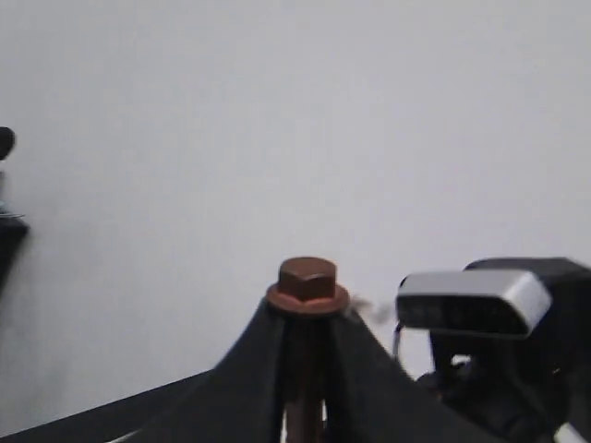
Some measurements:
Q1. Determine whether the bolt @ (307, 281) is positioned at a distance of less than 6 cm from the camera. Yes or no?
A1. no

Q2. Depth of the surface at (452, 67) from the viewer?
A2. 60.1 cm

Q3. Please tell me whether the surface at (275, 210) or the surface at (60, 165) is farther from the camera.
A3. the surface at (60, 165)

